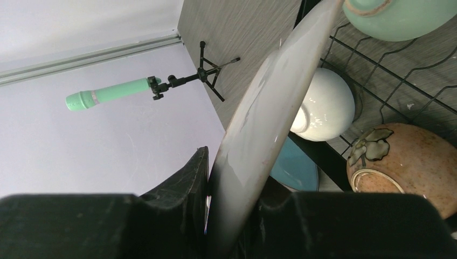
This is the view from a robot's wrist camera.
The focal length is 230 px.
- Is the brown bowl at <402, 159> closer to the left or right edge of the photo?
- right
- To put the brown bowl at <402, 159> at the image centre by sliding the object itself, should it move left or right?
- left
